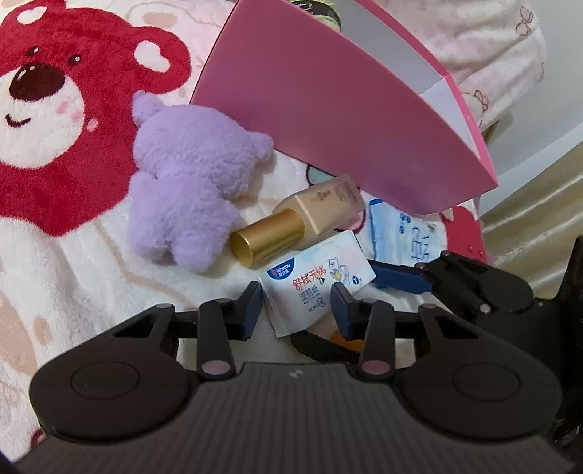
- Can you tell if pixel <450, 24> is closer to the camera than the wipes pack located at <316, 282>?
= No
